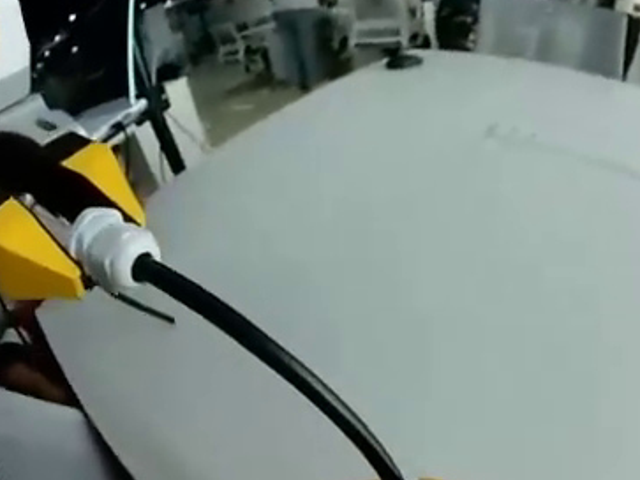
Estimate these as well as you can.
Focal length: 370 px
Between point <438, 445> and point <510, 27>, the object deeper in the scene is point <510, 27>.
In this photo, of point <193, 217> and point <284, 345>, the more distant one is point <193, 217>.
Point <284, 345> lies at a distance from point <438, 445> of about 14.1 centimetres.
